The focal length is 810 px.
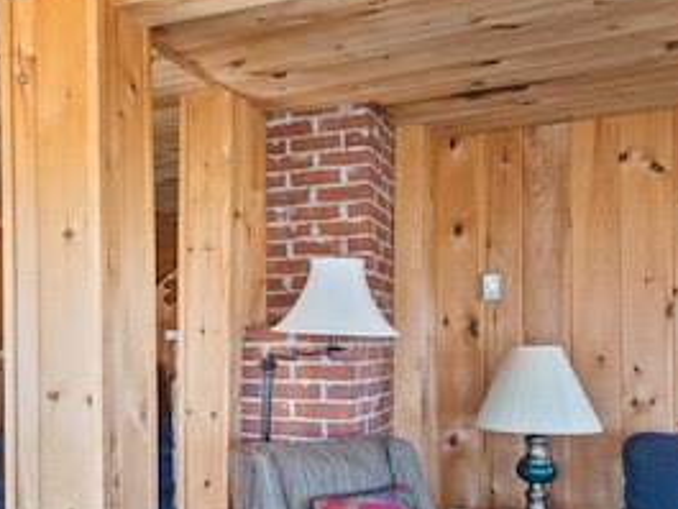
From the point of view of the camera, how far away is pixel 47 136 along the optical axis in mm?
1834

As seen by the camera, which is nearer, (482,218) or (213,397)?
(213,397)

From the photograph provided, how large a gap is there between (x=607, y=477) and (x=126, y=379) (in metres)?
2.24

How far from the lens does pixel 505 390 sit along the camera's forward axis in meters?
3.00

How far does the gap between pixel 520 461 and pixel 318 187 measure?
1286 mm

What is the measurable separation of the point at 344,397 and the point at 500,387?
60cm

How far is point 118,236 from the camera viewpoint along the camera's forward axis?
187 cm

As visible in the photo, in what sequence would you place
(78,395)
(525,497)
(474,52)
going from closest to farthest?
(78,395)
(474,52)
(525,497)

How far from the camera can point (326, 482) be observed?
231cm

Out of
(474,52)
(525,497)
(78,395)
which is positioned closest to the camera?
(78,395)

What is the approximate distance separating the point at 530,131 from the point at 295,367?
149 centimetres

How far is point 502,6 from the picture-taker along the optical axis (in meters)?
2.27

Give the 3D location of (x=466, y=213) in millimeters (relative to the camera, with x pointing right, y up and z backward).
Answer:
(516, 159, -3635)

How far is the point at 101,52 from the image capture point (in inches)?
71.2

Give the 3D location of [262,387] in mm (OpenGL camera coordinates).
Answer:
(-277, -474, -2828)

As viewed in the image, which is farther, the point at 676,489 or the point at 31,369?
the point at 676,489

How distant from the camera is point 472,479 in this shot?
11.5ft

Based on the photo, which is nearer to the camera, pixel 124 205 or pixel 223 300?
pixel 124 205

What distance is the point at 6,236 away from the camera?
184 centimetres

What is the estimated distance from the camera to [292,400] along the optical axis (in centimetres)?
281

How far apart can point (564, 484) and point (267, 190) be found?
5.55ft

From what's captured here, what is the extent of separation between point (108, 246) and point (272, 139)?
1.42 metres

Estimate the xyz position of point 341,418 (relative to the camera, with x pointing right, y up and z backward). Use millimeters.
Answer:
(1, -568, -2784)
